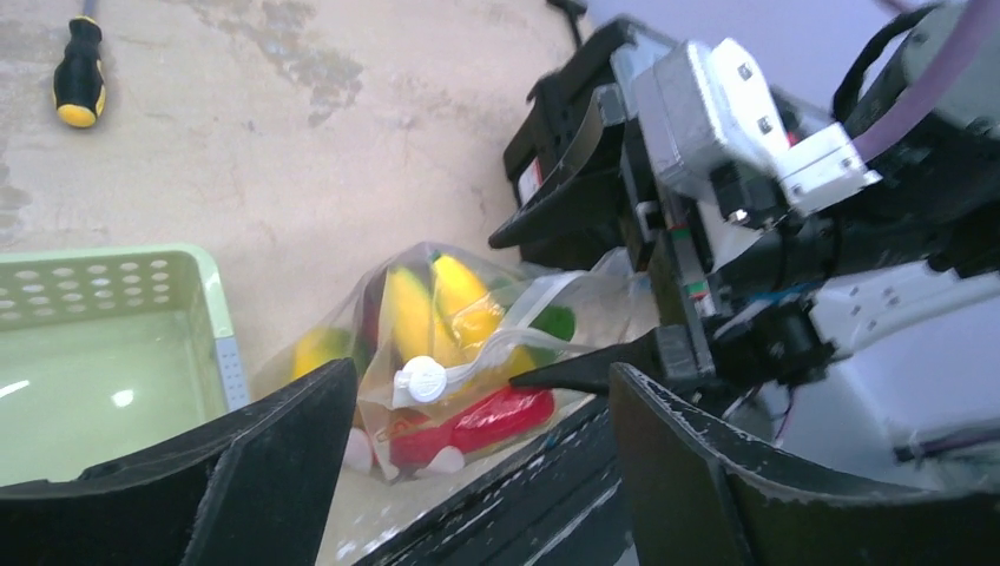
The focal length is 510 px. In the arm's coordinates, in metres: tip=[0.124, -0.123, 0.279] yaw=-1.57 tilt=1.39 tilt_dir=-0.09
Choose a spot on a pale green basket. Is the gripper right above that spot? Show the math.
Pale green basket: pixel (123, 368)
Going straight down, the gripper lands at: (311, 493)
Offset right in the picture ≈ -0.134 m
Offset up in the picture ≈ 0.066 m
Picture right, in the arm's axes = (cos(yaw), sin(yaw)) = (cos(-1.57), sin(-1.57)) = (0.001, -1.000)
Picture up, in the arm's axes = (-sin(yaw), cos(yaw)) = (1.000, 0.001)
Move = offset right × picture right + offset up × picture up = -0.134 × (0.001, -1.000) + 0.066 × (1.000, 0.001) = (0.066, 0.134) m
Goal = tip + move = (0.124, -0.123) + (0.066, 0.134) = (0.190, 0.011) m
Length of the move = √(0.066² + 0.134²) = 0.149 m
Lined up (within 0.02 m)? 0.149 ≥ 0.02, so no
